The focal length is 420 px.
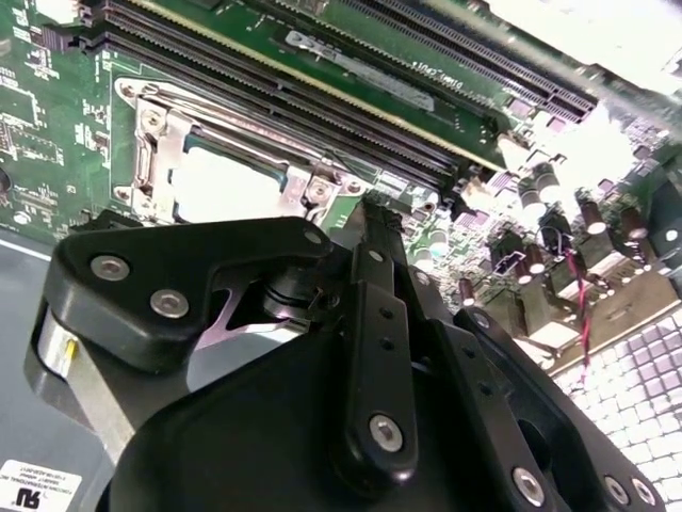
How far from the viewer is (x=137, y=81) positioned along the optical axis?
0.154m

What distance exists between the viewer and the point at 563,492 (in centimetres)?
8.0

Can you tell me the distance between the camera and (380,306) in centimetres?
9.2

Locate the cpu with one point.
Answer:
(226,188)

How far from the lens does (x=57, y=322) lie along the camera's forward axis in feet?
0.236

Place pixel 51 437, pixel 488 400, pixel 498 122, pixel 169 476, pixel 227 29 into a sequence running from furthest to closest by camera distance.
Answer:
pixel 51 437
pixel 498 122
pixel 227 29
pixel 488 400
pixel 169 476

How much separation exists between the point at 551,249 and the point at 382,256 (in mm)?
80

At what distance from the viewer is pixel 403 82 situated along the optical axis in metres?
0.130

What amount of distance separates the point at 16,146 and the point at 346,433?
8.10 inches

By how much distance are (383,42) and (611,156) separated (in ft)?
0.300

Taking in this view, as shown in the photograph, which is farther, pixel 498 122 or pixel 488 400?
pixel 498 122

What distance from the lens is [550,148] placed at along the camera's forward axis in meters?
0.152

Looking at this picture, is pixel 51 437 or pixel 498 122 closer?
pixel 498 122

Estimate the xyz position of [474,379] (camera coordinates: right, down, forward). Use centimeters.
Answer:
(2.7, 2.4, 8.2)

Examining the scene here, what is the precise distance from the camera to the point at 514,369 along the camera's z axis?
103 millimetres

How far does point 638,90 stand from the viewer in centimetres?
7.0

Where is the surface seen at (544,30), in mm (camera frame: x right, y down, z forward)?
(31, -34, 63)

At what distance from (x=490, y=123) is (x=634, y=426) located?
0.381ft
